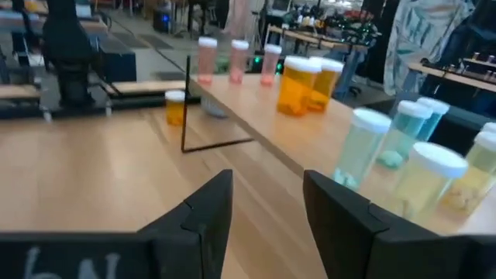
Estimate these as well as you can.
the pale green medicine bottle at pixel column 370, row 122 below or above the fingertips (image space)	Above
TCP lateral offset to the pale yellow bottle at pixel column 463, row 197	Right by 16.1 centimetres
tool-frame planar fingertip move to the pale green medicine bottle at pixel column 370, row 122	Right by 7.5 centimetres, up by 0.4 centimetres
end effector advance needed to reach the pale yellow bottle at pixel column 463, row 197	7.2 centimetres
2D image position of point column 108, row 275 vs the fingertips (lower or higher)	Lower
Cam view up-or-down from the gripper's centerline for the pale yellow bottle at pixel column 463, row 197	Down
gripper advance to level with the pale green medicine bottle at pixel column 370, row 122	7.1 centimetres
